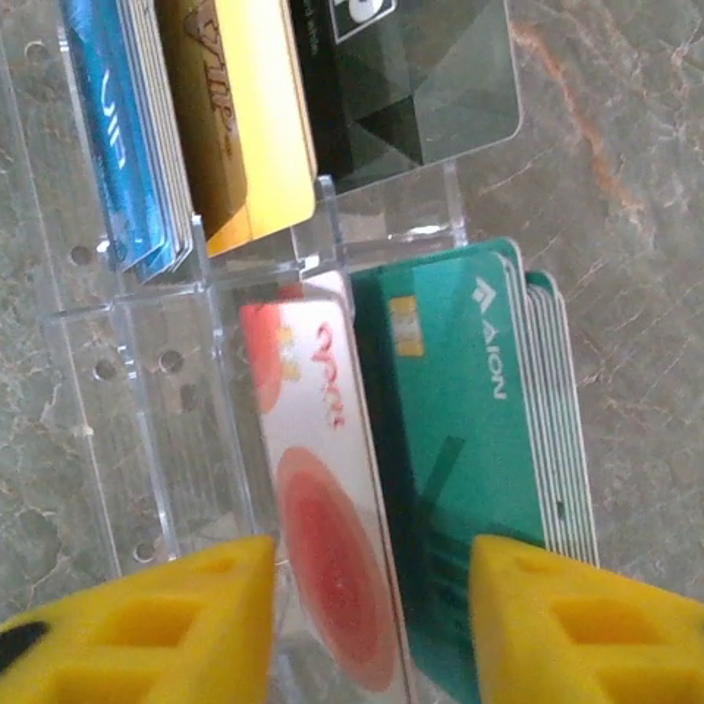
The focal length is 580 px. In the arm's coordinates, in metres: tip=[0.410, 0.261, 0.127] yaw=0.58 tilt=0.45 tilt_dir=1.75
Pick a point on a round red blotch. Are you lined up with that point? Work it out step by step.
Round red blotch: at (332, 500)
Spot straight below the gripper: (368, 544)
Gap right in the picture ≈ -0.006 m
Gap up in the picture ≈ 0.004 m
Picture right, in the arm's axes = (cos(yaw), sin(yaw)) = (cos(0.58), sin(0.58)) = (0.836, 0.548)
Picture up, in the arm's axes = (-sin(yaw), cos(yaw)) = (-0.548, 0.836)
Move = gap right * picture right + gap up * picture up = -0.006 * (0.836, 0.548) + 0.004 * (-0.548, 0.836) = (-0.007, 0.000) m
Target = tip + move = (0.410, 0.261) + (-0.007, 0.000) = (0.403, 0.261) m
Length of the move = sqrt((-0.007)^2 + 0.000^2) = 0.007 m
Lined up (within 0.02 m)? 0.007 < 0.02, so yes
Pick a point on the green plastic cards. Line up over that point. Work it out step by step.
Green plastic cards: at (486, 412)
Spot straight below the gripper: (368, 544)
Gap right in the picture ≈ 0.016 m
Gap up in the picture ≈ 0.025 m
Picture right, in the arm's axes = (cos(yaw), sin(yaw)) = (cos(0.58), sin(0.58)) = (0.836, 0.548)
Picture up, in the arm's axes = (-sin(yaw), cos(yaw)) = (-0.548, 0.836)
Move = gap right * picture right + gap up * picture up = 0.016 * (0.836, 0.548) + 0.025 * (-0.548, 0.836) = (0.000, 0.030) m
Target = tip + move = (0.410, 0.261) + (0.000, 0.030) = (0.410, 0.291) m
Length of the move = sqrt(0.000^2 + 0.030^2) = 0.030 m
Already lined up (within 0.02 m)? 0.030 >= 0.02, so no
